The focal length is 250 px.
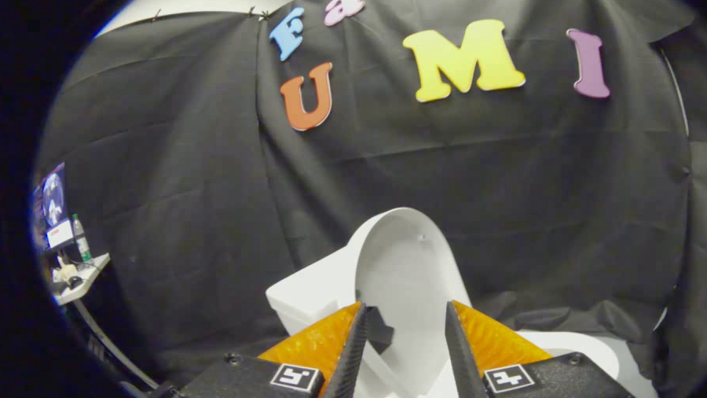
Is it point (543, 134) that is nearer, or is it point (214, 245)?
point (543, 134)

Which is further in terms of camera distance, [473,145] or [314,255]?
[314,255]

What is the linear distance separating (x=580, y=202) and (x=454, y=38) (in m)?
0.855

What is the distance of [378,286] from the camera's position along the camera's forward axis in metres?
0.402

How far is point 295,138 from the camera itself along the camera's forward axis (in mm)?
1297

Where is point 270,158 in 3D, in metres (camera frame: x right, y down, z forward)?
(-0.482, -0.260, 1.376)

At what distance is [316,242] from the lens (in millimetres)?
1397

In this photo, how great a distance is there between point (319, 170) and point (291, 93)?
0.507 meters

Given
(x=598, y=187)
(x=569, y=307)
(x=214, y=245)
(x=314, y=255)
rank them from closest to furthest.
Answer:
1. (x=598, y=187)
2. (x=569, y=307)
3. (x=214, y=245)
4. (x=314, y=255)

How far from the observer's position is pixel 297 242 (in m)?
1.427

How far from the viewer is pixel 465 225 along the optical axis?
3.071 ft

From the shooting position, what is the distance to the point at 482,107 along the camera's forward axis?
748 mm

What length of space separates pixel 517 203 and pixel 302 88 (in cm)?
116.7

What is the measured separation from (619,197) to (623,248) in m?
0.249

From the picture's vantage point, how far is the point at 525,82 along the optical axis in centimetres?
62.4

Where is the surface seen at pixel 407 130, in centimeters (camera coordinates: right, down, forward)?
(20.3, -31.0, 95.2)

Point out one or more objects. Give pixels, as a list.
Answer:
- white toilet [410,270]
- small white shelf [85,274]
- orange panel [310,344]
- small square black-and-white marker [294,377]
- bottle [81,237]
- lit screen [51,198]

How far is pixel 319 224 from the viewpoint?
4.542ft
